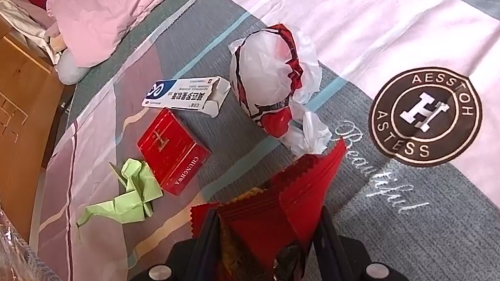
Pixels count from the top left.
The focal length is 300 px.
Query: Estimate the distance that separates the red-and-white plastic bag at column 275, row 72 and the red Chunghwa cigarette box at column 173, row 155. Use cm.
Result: About 13 centimeters.
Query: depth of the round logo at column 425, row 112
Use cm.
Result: Close to 18 centimeters.
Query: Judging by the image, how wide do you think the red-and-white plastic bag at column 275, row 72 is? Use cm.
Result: Best guess: 7 centimeters.
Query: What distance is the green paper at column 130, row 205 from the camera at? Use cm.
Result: Looks like 26 centimeters.
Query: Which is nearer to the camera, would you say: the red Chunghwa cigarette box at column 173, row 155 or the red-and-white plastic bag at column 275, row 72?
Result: the red-and-white plastic bag
